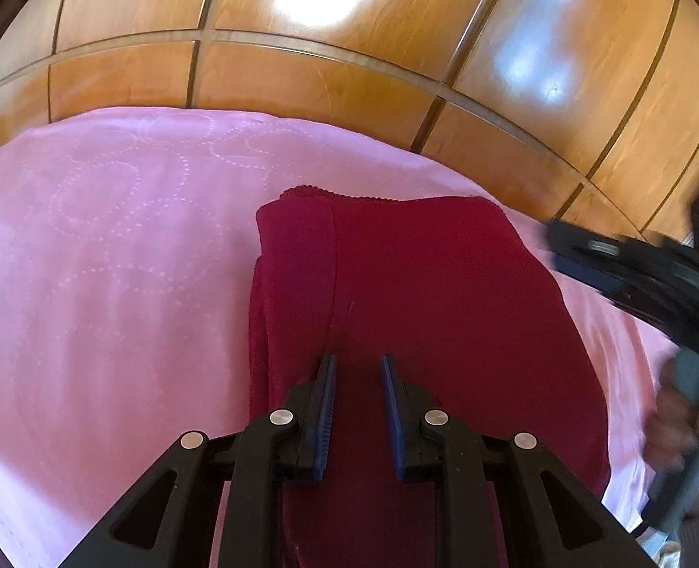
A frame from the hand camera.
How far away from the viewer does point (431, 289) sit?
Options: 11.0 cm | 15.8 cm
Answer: 15.8 cm
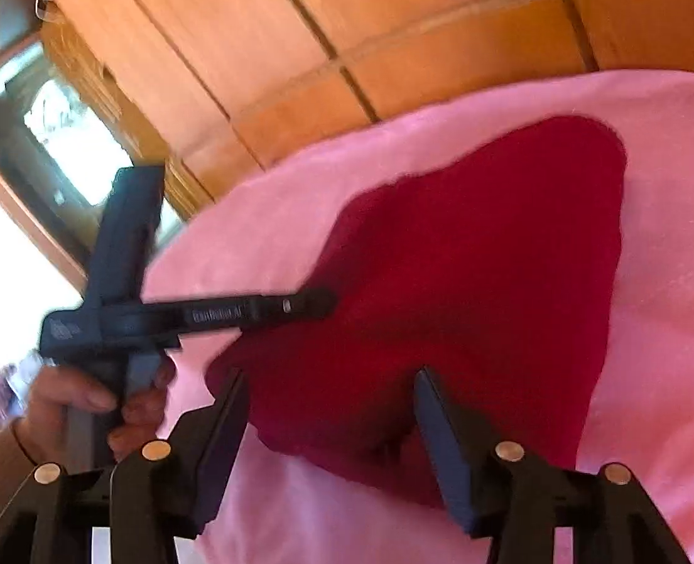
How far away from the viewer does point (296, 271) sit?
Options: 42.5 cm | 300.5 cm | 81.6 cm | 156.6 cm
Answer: 42.5 cm
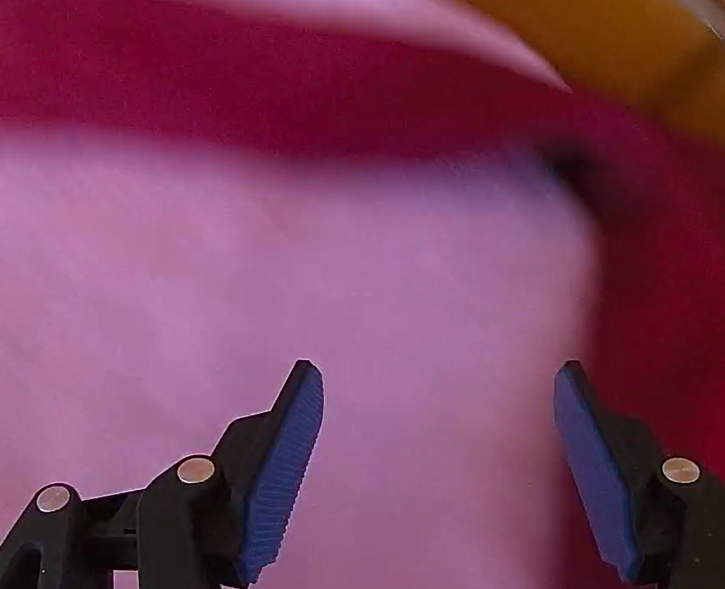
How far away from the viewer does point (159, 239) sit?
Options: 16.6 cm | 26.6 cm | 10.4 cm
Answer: 16.6 cm
